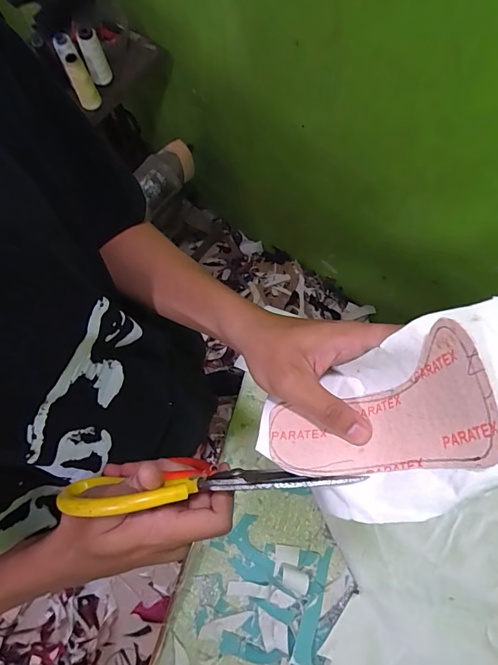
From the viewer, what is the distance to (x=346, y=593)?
646 millimetres

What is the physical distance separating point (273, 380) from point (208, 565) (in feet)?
1.789

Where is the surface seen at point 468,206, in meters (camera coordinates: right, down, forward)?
(0.425, -0.242, 0.776)

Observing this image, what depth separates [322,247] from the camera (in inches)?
51.33

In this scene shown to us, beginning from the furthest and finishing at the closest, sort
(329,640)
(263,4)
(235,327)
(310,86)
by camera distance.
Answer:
(310,86) > (263,4) > (329,640) > (235,327)

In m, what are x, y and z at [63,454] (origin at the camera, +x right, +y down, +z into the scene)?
(-0.139, 0.091, 0.301)

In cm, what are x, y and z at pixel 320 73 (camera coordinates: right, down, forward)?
(13.7, -49.7, 77.0)

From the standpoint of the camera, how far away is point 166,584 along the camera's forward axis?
1324mm

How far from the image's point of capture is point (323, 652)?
0.613 meters

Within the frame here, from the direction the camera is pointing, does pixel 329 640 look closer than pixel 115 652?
Yes

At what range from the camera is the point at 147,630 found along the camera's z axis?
1308 mm

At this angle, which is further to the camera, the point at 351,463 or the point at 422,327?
the point at 351,463

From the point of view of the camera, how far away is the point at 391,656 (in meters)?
0.610

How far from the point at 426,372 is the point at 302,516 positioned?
1.778 ft

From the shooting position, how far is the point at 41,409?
28.4cm

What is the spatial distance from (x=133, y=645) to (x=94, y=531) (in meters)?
1.380

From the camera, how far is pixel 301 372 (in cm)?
26.1

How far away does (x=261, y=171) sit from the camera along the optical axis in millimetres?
1184

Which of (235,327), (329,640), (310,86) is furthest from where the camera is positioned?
(310,86)

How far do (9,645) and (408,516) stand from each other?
1625 millimetres

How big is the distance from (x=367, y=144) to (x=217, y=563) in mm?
860

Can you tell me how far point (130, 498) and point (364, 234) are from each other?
0.984 meters

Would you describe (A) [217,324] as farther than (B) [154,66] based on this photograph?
No
